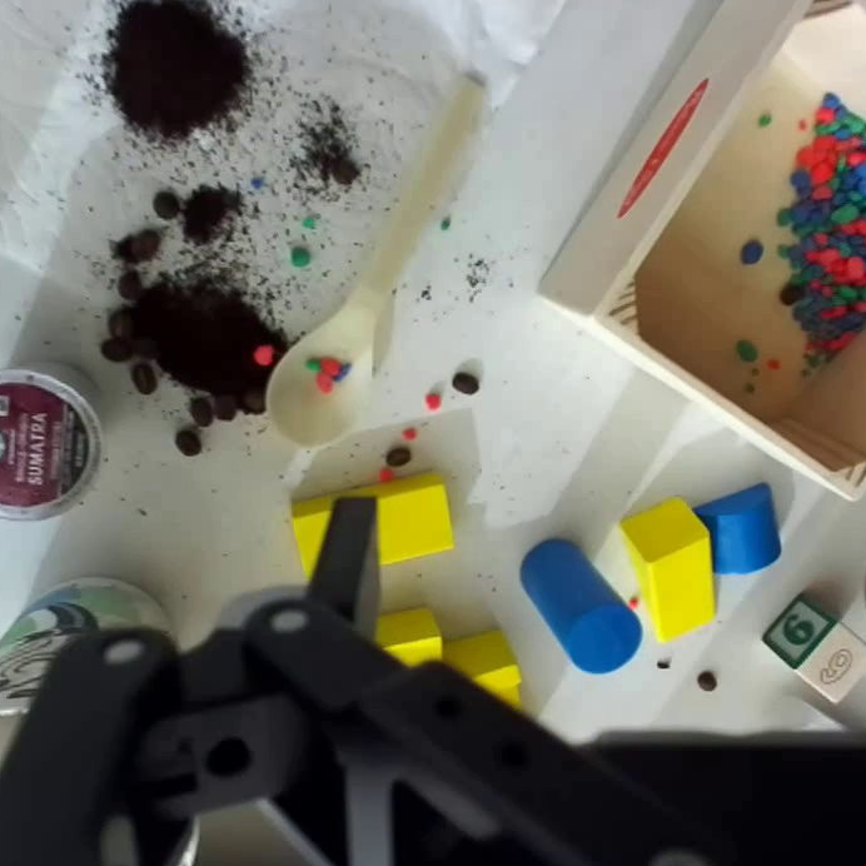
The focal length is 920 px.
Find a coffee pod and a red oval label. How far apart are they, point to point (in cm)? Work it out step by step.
Coffee pod: at (16, 443), depth ~ 28.5 cm
Red oval label: at (663, 147), depth ~ 31.8 cm
Offset across the image ~ 23.2 cm
Depth offset = 31.8 - 28.5 = 3.3 cm
Straight-line distance = sqrt(offset across the image**2 + depth offset**2) = sqrt(23.2**2 + 3.3**2) = 23.4 cm
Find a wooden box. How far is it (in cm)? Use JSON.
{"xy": [612, 254], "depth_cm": 30.9}
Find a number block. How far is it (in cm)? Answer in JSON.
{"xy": [819, 650], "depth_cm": 39.8}
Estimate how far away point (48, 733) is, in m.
0.095
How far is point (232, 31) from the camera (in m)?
0.306
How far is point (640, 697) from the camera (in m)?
0.420
